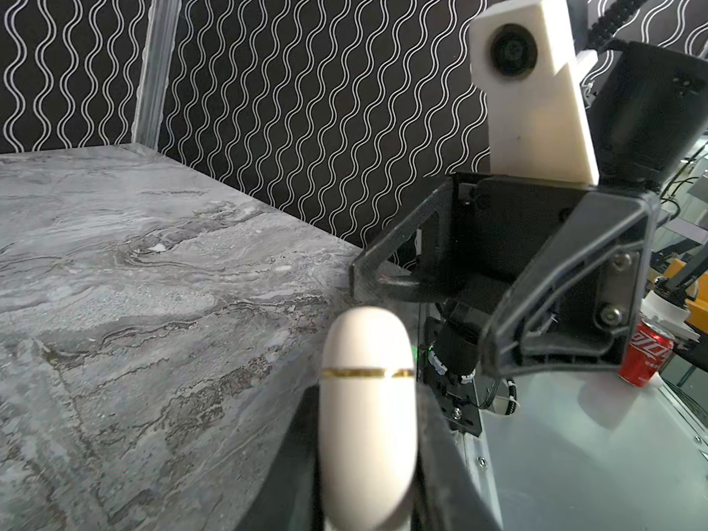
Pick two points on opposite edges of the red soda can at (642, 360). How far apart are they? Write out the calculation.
Real span ≈ 11.7 cm
Endpoints: (631, 383), (660, 327)
Span in the image = sqrt((660 - 631)^2 + (383 - 327)^2) = 63 px
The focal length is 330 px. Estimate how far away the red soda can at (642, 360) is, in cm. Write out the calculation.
Depth = focal length * real span / span in the image = 330 * 11.7 / 63 = 61.3 cm
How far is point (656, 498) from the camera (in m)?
0.419
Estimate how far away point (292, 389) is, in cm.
35.3
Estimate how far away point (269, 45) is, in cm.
71.8
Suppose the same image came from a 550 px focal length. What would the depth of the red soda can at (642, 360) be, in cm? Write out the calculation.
Depth = focal length * real span / span in the image = 550 * 11.7 / 63 = 102.1 cm
